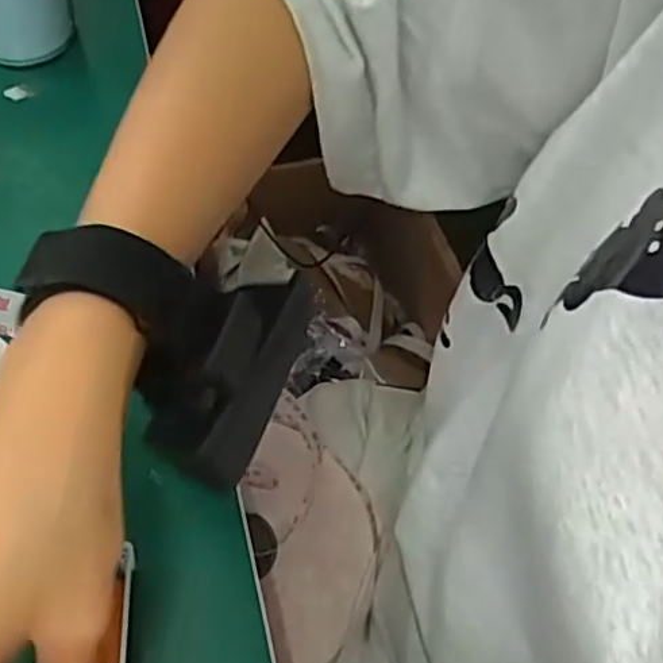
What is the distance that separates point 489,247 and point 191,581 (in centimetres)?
17.5

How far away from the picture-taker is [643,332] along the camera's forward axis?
0.752 feet

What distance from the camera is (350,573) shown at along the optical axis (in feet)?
1.432

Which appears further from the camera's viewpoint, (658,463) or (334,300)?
(334,300)

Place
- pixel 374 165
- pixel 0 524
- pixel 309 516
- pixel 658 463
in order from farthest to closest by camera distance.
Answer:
pixel 309 516, pixel 374 165, pixel 658 463, pixel 0 524

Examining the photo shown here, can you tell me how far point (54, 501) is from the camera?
191mm

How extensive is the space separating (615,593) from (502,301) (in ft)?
0.428

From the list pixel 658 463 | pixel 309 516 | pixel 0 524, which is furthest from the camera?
pixel 309 516

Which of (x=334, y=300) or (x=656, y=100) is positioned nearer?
(x=656, y=100)

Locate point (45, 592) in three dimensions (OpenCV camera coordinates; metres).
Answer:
(-0.075, 0.068, 0.185)

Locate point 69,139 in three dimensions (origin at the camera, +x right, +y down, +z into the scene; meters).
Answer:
(-0.139, -0.102, 0.387)

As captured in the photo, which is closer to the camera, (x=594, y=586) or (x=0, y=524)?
(x=0, y=524)

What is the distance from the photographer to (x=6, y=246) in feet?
1.137

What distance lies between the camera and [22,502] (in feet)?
0.616

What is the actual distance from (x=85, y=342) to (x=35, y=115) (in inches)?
9.12

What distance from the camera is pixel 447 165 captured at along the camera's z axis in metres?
0.328

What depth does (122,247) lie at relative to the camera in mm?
214

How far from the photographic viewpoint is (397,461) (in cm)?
48.5

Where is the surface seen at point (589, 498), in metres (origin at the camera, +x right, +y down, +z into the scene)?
(0.077, 0.052, 0.244)

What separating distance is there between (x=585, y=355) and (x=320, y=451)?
0.241 m

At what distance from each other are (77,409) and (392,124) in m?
0.178

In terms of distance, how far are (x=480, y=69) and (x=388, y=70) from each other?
0.106 feet

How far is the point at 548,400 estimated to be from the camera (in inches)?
10.09
